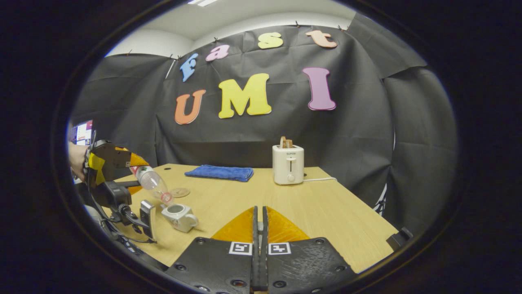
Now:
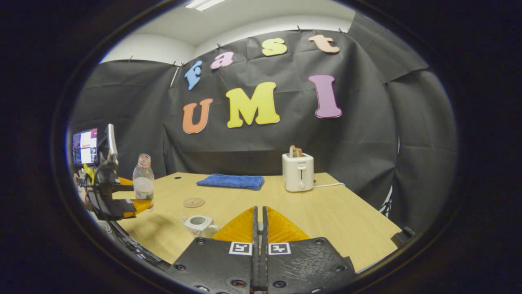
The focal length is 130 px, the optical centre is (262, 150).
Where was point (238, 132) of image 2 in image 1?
[229, 122]
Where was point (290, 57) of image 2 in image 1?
[285, 50]
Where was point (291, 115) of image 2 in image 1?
[283, 106]
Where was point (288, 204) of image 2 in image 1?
[276, 197]
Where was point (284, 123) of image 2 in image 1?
[275, 114]
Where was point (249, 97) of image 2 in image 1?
[242, 88]
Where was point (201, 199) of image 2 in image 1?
[186, 189]
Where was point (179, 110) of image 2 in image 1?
[172, 101]
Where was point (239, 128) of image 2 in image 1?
[230, 119]
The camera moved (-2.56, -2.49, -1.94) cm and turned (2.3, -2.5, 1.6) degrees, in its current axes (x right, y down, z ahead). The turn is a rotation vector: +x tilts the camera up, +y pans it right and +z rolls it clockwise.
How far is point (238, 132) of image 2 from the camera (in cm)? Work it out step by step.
Match in image 1: (229, 122)
Lens distortion: too large to triangulate
Estimated depth ~ 83.9 cm
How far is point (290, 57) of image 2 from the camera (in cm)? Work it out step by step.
Match in image 1: (285, 50)
Lens distortion: too large to triangulate
Estimated depth ~ 69.0 cm
